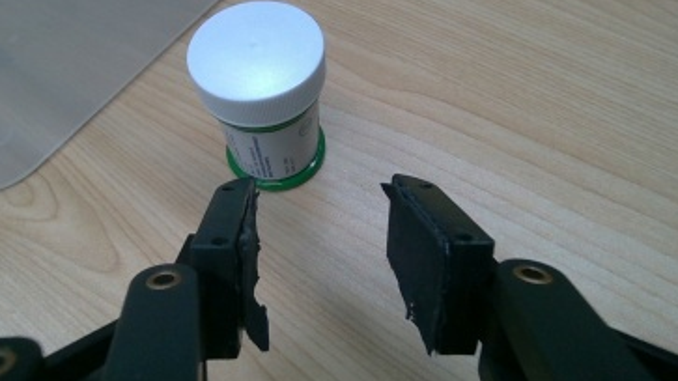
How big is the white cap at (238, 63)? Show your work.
Physical size ≈ 3.9 cm
Opposite edges: (187, 63), (324, 63)
Size in pixels = 324 - 187 = 137 px
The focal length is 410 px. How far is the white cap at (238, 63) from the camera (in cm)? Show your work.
Distance from the camera = focal length × physical size / size in pixels = 410 × 3.9 / 137 = 11.7 cm
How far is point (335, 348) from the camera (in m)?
0.13
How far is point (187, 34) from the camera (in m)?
0.20
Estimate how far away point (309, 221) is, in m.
0.15
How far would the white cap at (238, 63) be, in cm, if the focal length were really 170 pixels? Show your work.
Distance from the camera = focal length × physical size / size in pixels = 170 × 3.9 / 137 = 4.8 cm
